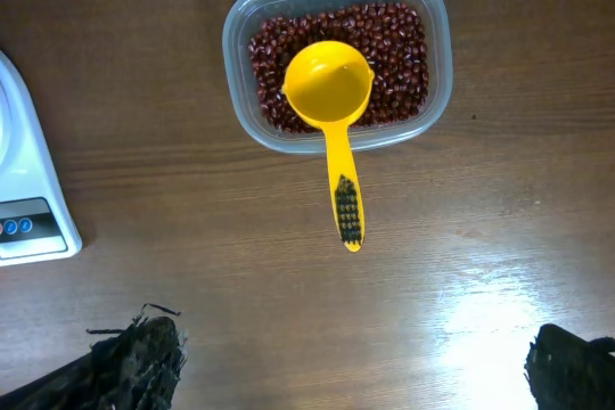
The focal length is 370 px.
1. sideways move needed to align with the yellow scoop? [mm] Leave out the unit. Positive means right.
-25
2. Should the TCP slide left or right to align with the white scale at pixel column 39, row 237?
left
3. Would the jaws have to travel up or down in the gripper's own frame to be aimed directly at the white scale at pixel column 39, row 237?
down
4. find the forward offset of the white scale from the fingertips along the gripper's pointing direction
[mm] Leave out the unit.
226
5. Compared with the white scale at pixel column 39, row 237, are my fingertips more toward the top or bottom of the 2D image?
bottom
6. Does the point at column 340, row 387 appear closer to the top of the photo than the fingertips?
no
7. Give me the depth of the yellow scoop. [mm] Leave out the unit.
280
